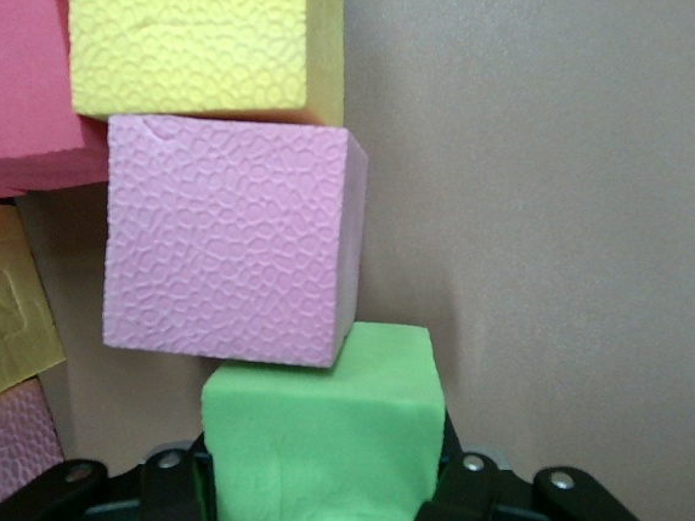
Prompt: Depth of the spot at pixel (402, 140) from the viewer? No need to be exact.
Response: ~17 centimeters

Prompt: The green block at (326, 446) or the spot at pixel (425, 303): which one is nearer the camera?
Response: the green block at (326, 446)

Prompt: Please tell me the depth of the spot at pixel (154, 490) as seen from the camera. No need to be exact.
Response: ~10 centimeters

